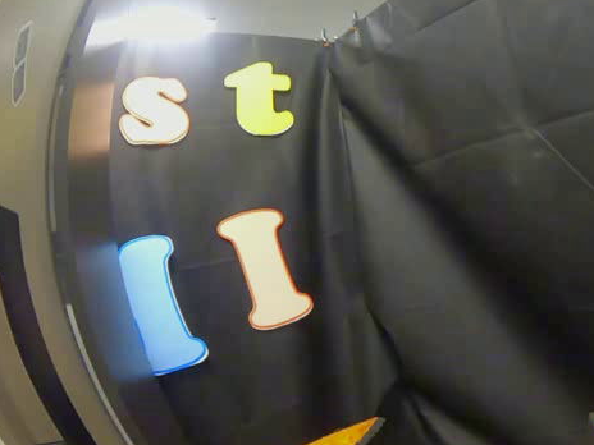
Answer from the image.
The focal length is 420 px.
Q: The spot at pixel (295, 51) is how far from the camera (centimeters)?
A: Somewhere near 127.3 centimeters.
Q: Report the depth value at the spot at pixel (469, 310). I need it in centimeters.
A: Maybe 72.3 centimeters.
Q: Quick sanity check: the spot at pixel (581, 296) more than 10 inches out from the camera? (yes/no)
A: yes
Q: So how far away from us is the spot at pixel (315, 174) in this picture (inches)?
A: 45.3 inches.
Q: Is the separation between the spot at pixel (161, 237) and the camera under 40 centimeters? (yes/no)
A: no
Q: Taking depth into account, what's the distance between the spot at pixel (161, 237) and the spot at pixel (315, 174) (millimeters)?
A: It comes to 492 millimeters.
